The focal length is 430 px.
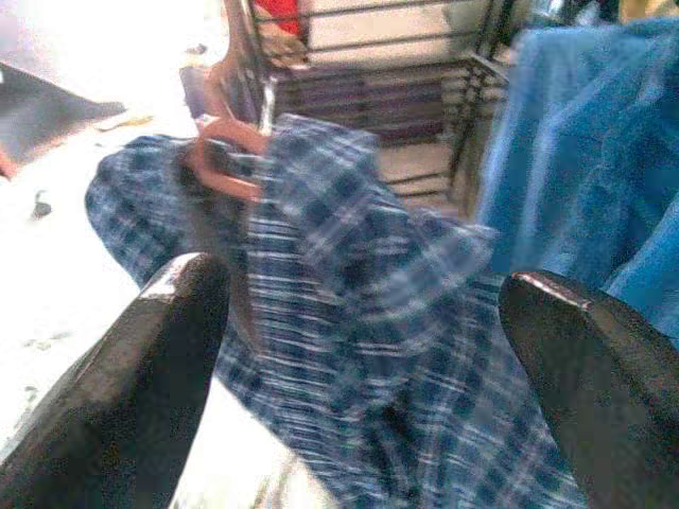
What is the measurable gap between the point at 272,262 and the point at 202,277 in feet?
0.357

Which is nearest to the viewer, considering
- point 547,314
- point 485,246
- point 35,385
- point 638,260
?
point 547,314

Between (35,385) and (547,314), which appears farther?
(35,385)

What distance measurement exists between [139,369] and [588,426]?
0.074m

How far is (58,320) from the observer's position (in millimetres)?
1053

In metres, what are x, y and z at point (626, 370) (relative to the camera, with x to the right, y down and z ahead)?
(0.043, 0.017, 0.063)

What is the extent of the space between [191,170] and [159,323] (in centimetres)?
18.5

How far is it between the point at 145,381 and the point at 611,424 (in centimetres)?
7.2

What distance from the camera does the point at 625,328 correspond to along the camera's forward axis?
0.069m

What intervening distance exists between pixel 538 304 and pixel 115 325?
7.9cm

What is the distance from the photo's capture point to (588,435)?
0.238ft

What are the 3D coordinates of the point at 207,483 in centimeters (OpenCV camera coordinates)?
(-23.3, 40.1, 74.2)

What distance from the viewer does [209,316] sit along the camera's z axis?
8.6 cm

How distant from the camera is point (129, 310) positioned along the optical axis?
0.071 meters

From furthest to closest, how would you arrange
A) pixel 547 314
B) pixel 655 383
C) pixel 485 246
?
pixel 485 246, pixel 547 314, pixel 655 383

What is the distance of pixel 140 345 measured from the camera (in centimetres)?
6.4

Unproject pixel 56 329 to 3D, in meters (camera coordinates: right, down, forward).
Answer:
(-0.692, 0.183, 1.033)

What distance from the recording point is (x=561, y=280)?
3.42 inches

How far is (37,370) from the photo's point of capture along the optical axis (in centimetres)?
95.0

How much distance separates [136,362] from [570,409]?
0.244ft

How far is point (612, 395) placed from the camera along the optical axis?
0.218 feet

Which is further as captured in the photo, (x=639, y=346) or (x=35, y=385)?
(x=35, y=385)
